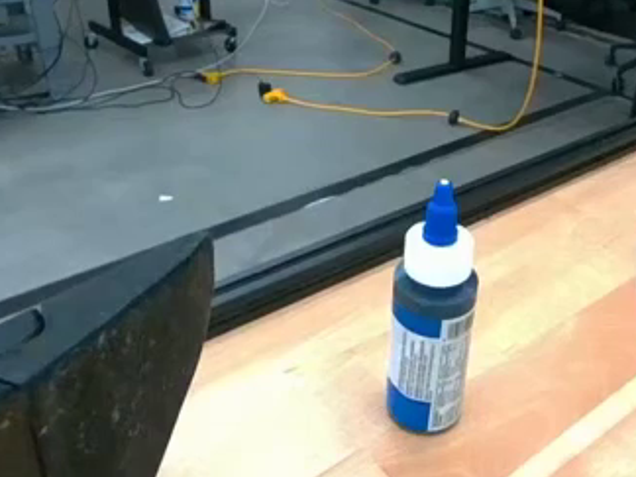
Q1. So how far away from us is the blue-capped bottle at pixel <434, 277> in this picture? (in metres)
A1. ~0.244 m

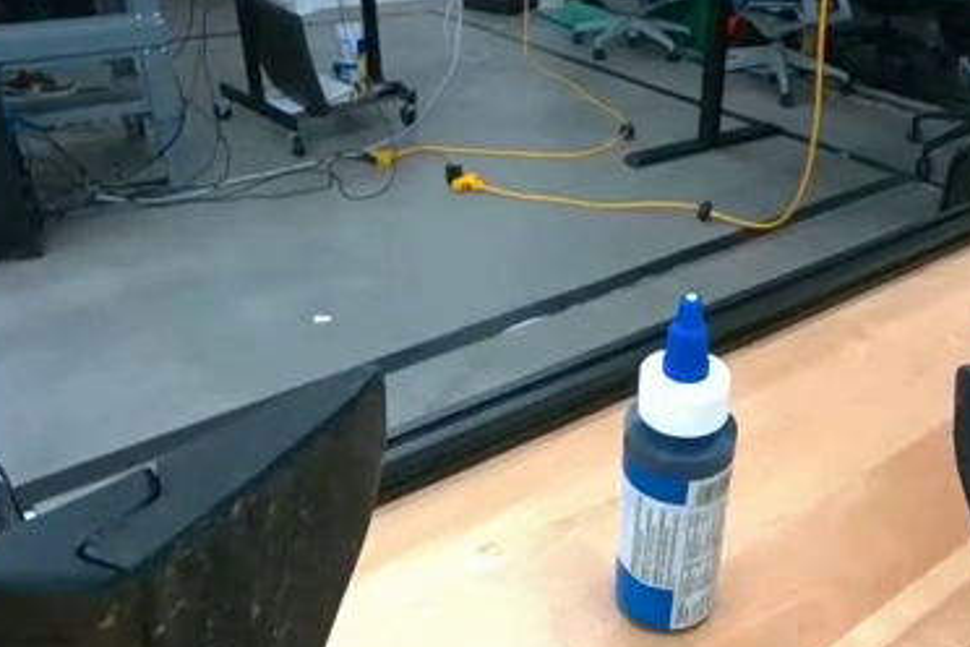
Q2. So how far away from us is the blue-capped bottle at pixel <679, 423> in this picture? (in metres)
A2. ~0.244 m

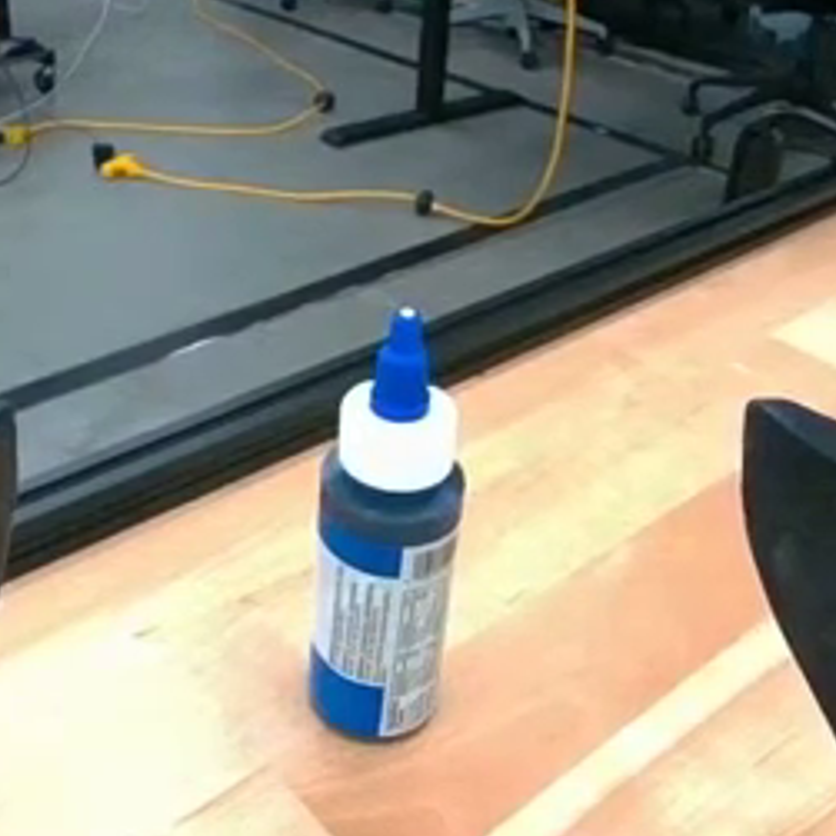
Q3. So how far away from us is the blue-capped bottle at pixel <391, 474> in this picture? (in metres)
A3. ~0.244 m

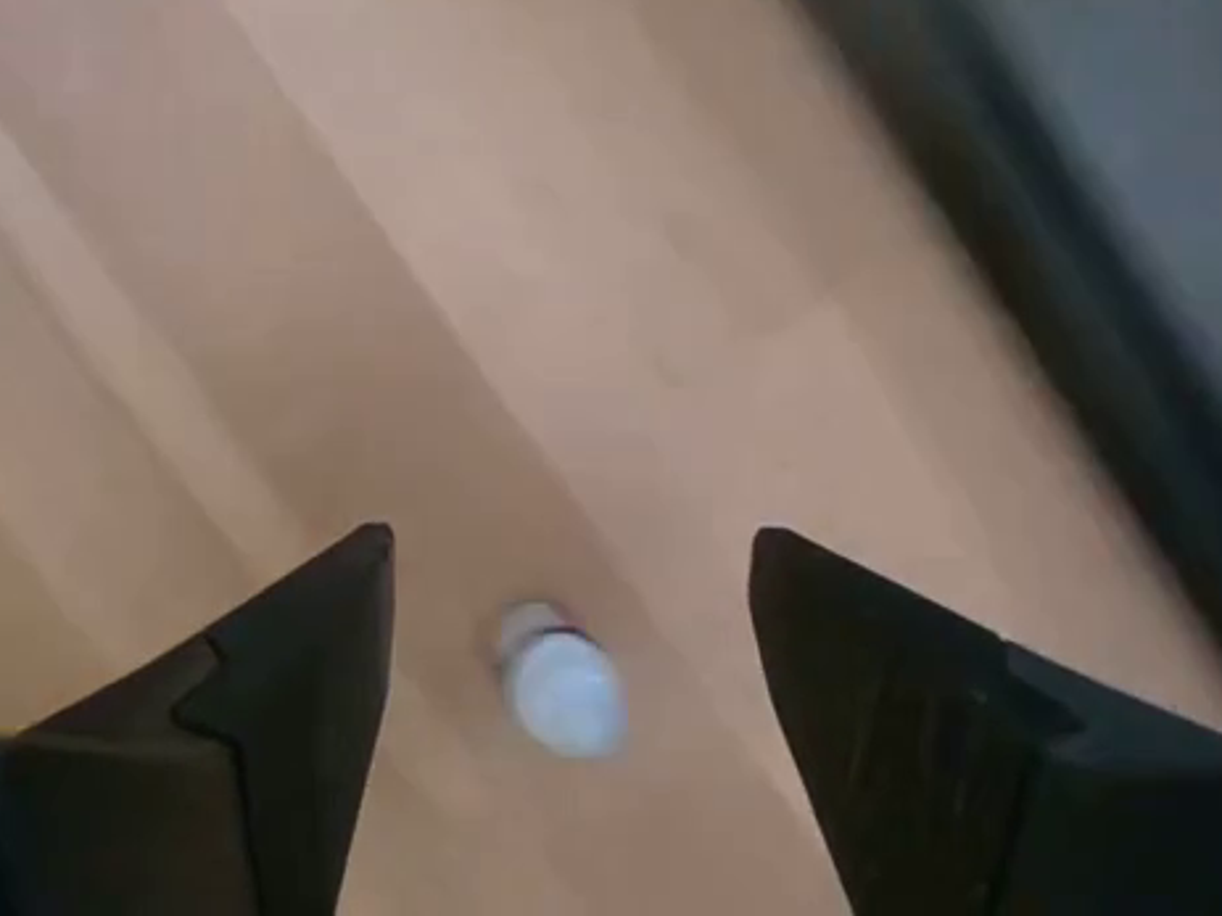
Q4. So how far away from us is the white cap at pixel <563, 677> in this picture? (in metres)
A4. ~0.141 m

